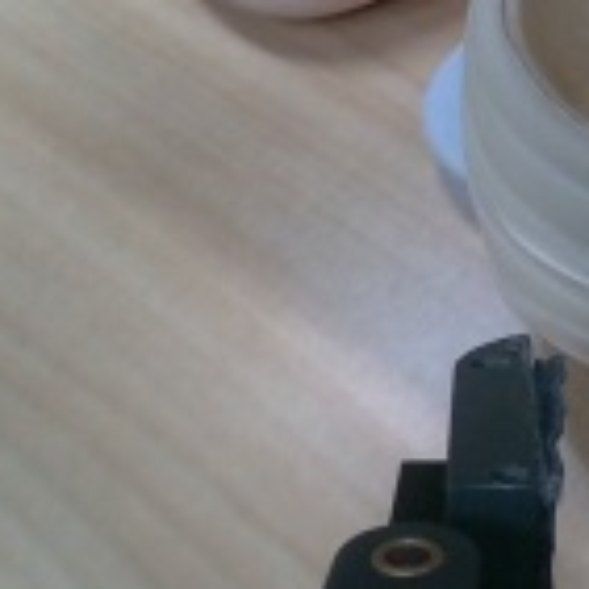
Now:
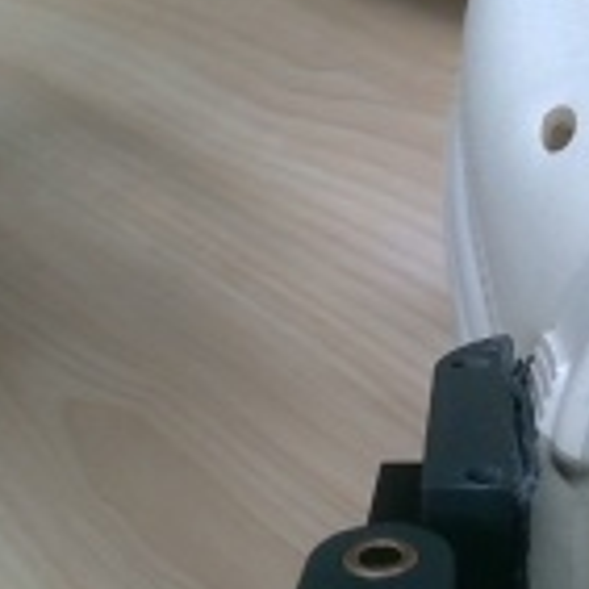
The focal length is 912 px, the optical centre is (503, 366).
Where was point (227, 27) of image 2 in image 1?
[190, 450]
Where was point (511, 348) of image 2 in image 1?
moved
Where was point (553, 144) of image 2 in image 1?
out of view
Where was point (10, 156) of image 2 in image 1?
out of view
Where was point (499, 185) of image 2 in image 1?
moved
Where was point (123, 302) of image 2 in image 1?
out of view
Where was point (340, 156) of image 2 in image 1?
out of view
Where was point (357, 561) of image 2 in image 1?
on the gripper
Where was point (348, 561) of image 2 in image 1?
on the gripper
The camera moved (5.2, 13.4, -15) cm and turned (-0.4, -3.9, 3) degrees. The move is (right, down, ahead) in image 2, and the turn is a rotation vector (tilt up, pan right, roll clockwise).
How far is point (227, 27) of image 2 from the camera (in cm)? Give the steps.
In image 1: (190, 450)
Lens distortion: small
Without the rotation = (190, 450) rotated by (0.4, 3.9, -3) degrees = (263, 456)
Disparity in y = 456 - 27 = 429 px
Pixels from centre = 456 - 366 = 90 px
Depth = (focal length × move down - pixels from centre × move ahead) / disparity = (912 × 13.4 - 90 × (-15)) / 429 = (12220.8 - (-1350)) / 429 = 13570.8 / 429 = 31.6 cm
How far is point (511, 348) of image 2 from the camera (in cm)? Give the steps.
In image 1: it moved, so can't triangulate
Estimated depth ≈ 11.2 cm
